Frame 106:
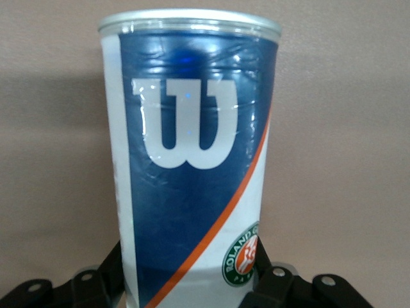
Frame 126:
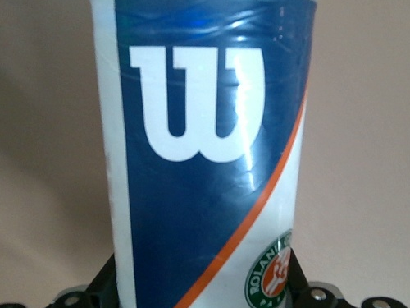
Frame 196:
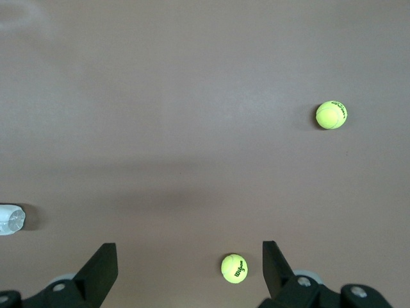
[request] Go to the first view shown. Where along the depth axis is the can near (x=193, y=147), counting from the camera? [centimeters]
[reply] roughly 9.0 centimetres
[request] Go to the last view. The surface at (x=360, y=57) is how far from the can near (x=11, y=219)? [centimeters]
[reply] roughly 96.5 centimetres
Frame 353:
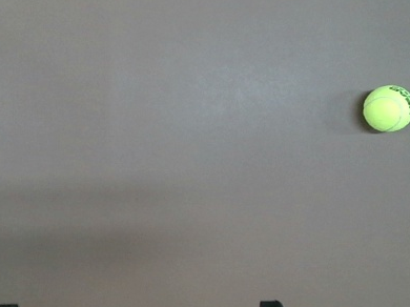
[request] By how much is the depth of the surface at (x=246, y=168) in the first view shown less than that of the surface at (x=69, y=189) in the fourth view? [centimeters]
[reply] 52.9 centimetres
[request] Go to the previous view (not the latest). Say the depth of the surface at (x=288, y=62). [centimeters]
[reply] roughly 60.7 centimetres
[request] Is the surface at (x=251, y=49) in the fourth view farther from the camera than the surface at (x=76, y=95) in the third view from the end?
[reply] yes
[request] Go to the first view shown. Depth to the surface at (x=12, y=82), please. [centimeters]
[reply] roughly 14.4 centimetres
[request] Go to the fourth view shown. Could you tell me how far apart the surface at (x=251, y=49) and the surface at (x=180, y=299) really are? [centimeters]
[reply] roughly 40.9 centimetres
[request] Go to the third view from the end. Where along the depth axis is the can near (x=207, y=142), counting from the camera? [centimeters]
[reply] roughly 8.8 centimetres
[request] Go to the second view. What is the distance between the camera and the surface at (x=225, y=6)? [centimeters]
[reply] roughly 7.8 centimetres
